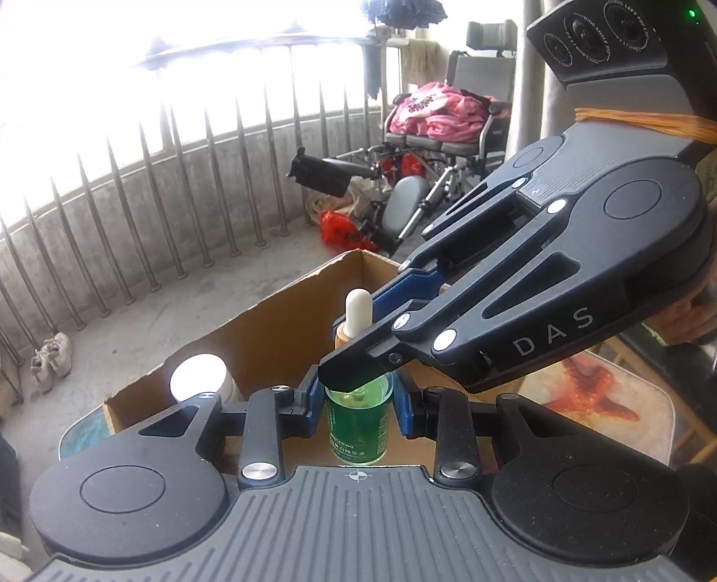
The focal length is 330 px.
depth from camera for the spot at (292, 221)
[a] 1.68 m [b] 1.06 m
[a]
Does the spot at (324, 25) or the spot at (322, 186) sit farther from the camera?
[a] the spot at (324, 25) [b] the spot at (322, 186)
[a]
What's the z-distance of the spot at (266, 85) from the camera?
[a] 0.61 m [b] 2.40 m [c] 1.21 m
[c]
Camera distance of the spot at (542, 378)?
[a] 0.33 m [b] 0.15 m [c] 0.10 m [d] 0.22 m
[a]
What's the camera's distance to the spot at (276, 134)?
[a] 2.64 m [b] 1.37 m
[b]
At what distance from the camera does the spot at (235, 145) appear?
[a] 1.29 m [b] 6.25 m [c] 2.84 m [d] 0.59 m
[a]
